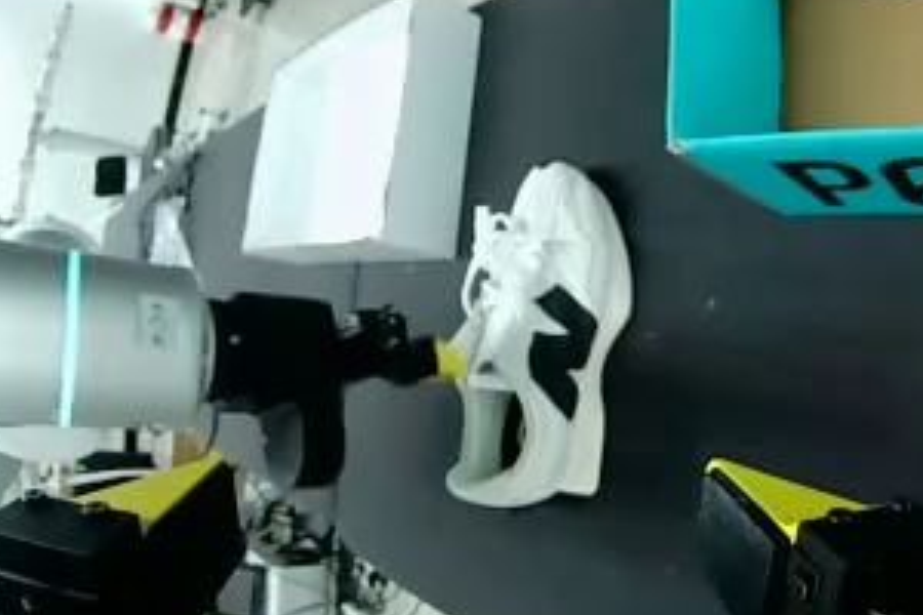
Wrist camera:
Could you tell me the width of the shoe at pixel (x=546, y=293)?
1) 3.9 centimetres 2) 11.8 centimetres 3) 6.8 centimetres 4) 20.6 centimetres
2) 11.8 centimetres
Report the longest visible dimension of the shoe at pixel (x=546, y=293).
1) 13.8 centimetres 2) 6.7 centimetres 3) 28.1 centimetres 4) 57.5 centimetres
3) 28.1 centimetres
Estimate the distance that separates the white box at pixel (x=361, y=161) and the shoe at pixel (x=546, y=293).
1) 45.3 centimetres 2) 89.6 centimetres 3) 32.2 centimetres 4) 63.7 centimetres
1) 45.3 centimetres
